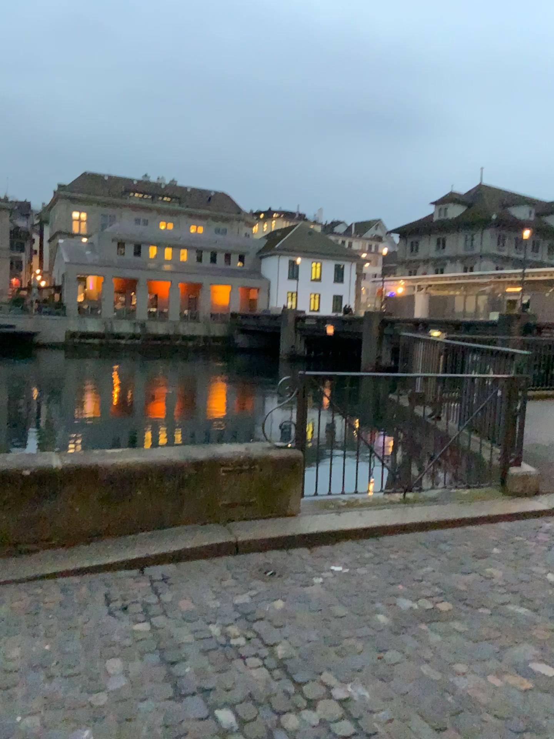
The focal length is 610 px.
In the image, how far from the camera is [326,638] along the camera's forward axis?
9.07 ft

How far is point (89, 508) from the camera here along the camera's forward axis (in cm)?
391

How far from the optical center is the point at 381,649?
2670 millimetres

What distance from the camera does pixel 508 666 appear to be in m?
2.56

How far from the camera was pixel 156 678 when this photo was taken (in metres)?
2.40

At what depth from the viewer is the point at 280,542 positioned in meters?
4.05

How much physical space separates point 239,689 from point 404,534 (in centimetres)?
221

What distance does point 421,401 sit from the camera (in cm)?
498

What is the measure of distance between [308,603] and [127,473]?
1.52m

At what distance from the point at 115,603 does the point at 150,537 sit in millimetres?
857

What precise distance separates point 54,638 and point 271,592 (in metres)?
1.11

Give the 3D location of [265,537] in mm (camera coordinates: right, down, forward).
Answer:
(-70, 1176, 4094)

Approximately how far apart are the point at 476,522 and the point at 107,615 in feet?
9.38

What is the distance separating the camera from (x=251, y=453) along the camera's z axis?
14.1ft

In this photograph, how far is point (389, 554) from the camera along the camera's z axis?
387cm

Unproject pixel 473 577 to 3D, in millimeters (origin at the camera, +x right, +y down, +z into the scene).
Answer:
(1138, 1245, 3523)

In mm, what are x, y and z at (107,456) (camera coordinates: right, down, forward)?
(-1083, 607, 3914)
